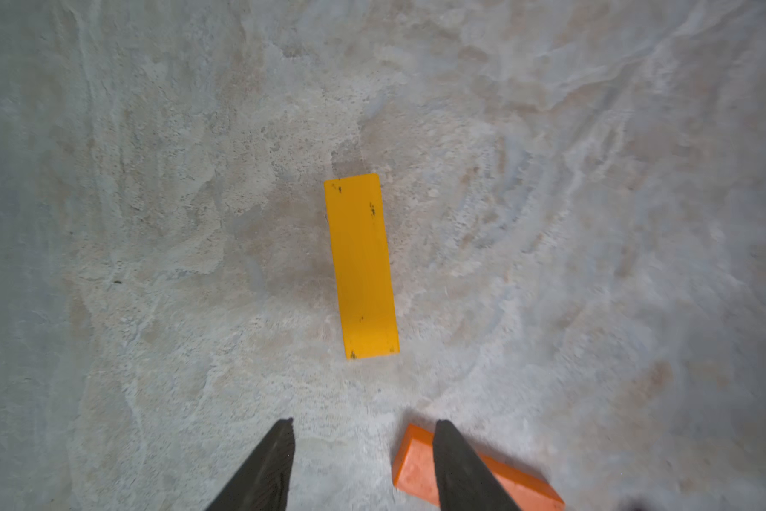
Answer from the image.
Homework: given the wrist camera view, must the robot's hand move up or down to point directly at the orange block at (413, 460)? Use a full sentence.
=> In my own camera frame, to point at the orange block at (413, 460) I have to go down.
Homework: given the wrist camera view, must the robot's hand move up or down to point directly at the amber building block at (360, 265)? Use a full sentence.
=> In my own camera frame, to point at the amber building block at (360, 265) I have to go up.
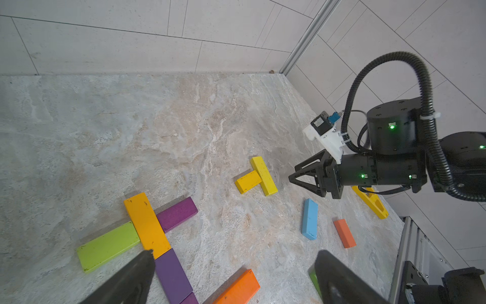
Homework: given the wrist camera view, must the robot's hand move up or down to point directly at the orange foot block at (237, 288)? Use a full sentence.
=> In my own camera frame, to point at the orange foot block at (237, 288) I have to go down.
Homework: given the wrist camera view, must the robot's hand move up or down to point directly at the purple stem block at (172, 273)? Use a full sentence.
=> In my own camera frame, to point at the purple stem block at (172, 273) I have to go down.
